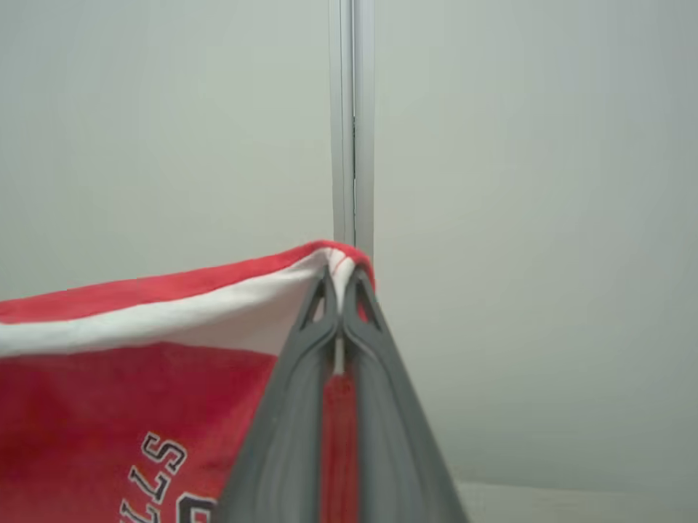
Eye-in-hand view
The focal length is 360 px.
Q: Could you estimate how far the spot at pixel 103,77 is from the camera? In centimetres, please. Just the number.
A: 64.5
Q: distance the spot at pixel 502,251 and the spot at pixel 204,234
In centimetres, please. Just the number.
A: 52.6
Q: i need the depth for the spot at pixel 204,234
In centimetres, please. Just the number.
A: 66.4
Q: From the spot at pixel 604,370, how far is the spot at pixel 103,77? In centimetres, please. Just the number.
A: 102.3
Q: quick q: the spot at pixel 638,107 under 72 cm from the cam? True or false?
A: True
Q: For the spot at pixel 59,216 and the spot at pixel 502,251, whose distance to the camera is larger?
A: spot at pixel 59,216
